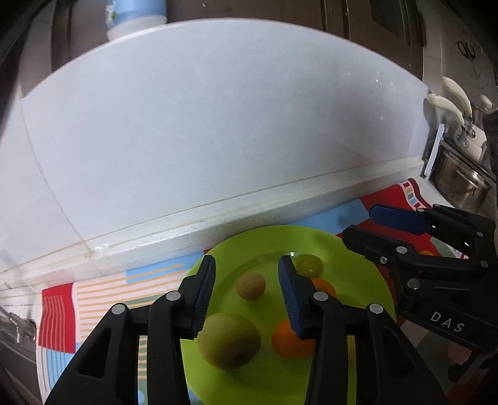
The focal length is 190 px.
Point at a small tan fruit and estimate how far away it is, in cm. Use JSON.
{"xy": [250, 286], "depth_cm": 16.4}
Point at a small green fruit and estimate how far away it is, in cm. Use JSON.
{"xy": [308, 265], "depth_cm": 18.0}
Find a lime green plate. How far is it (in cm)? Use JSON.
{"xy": [267, 243], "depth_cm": 21.5}
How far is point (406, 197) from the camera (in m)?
0.273
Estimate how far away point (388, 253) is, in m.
0.087
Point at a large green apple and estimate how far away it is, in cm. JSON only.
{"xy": [228, 340], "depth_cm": 11.1}
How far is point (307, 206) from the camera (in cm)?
24.4
